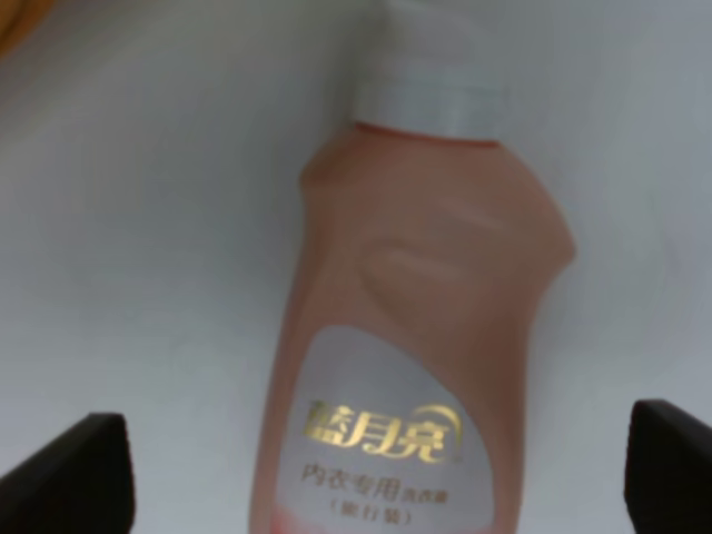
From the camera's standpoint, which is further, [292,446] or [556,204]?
[556,204]

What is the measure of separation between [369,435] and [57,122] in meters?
0.11

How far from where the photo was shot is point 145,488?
0.612ft

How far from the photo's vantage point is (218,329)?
0.17 metres

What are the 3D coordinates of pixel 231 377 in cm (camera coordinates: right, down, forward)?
(-3.3, 2.9, 17.8)

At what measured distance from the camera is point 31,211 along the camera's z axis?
0.567ft

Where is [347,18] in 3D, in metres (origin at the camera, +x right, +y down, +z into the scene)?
(-0.002, -0.056, 0.153)

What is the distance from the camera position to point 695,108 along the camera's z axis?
15.5cm

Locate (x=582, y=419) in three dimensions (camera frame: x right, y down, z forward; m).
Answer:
(0.056, 0.038, 0.172)

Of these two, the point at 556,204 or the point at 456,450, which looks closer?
the point at 456,450

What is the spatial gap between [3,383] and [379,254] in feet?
0.40

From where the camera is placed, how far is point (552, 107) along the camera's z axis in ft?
0.52

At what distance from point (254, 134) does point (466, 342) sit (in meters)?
0.07

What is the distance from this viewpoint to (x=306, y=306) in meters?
0.13

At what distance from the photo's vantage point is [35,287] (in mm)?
177

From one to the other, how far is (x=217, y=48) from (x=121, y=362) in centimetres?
8.4

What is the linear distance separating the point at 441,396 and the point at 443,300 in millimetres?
18

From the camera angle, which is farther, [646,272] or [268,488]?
[646,272]

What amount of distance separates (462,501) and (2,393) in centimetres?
12.9

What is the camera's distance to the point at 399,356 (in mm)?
121

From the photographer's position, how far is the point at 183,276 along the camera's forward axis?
0.17 metres
